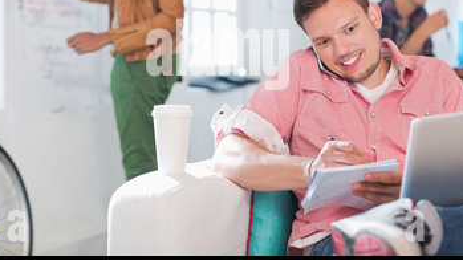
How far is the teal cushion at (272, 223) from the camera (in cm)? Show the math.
Edges: (272, 191), (272, 256)
True size ≈ 15.4 cm
Apparent size = 256 − 191 = 65 px
Focal length ≈ 640 px
Depth = focal length × true size / apparent size = 640 × 15.4 / 65 = 151.6 cm
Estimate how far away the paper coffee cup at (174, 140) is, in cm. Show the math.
Edges: (172, 104), (172, 175)
True size ≈ 16.2 cm
Apparent size = 175 − 104 = 71 px
Depth = focal length × true size / apparent size = 640 × 16.2 / 71 = 146.0 cm
